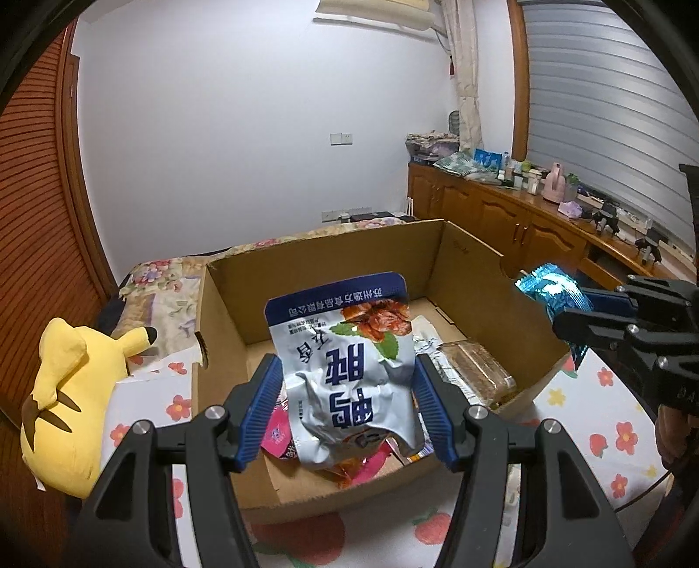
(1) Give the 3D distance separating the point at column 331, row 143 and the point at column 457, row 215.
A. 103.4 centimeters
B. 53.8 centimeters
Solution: A. 103.4 centimeters
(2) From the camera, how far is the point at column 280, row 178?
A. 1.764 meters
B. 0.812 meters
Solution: A. 1.764 meters
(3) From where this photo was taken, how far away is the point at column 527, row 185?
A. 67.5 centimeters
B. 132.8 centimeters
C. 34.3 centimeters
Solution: B. 132.8 centimeters
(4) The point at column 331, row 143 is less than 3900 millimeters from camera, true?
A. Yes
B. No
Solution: A. Yes
